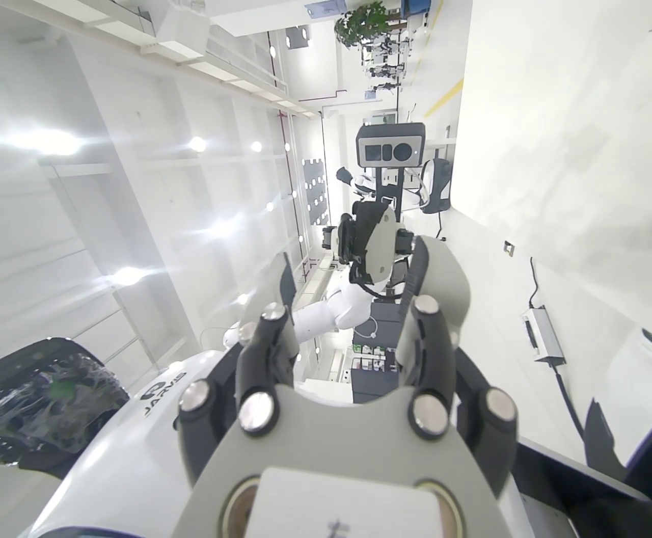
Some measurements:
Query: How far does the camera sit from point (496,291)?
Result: 1.765 m.
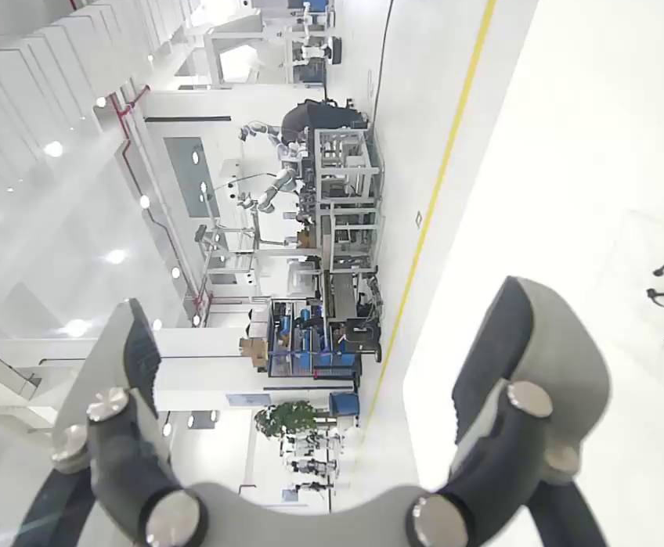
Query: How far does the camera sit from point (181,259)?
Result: 6.136 m.
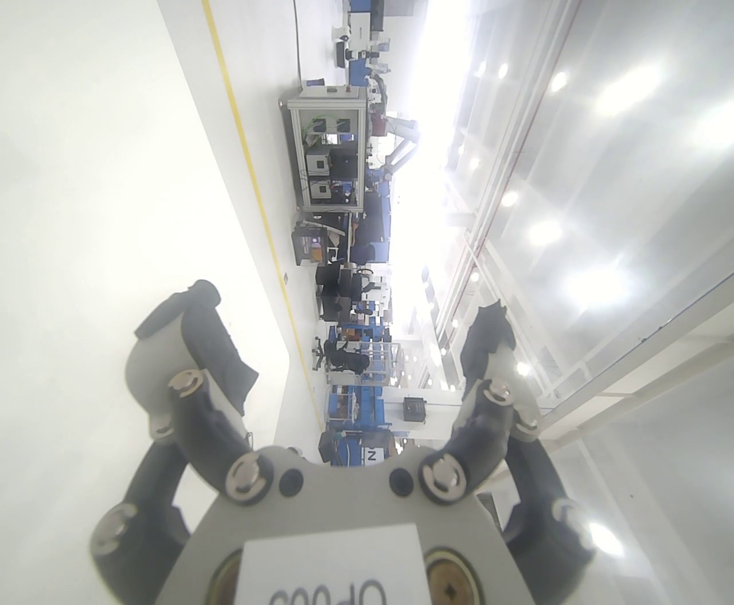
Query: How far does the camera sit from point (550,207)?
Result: 4.901 m.
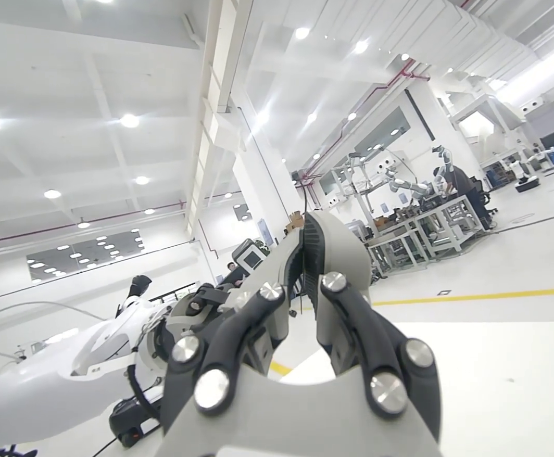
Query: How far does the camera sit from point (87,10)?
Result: 2.577 m.
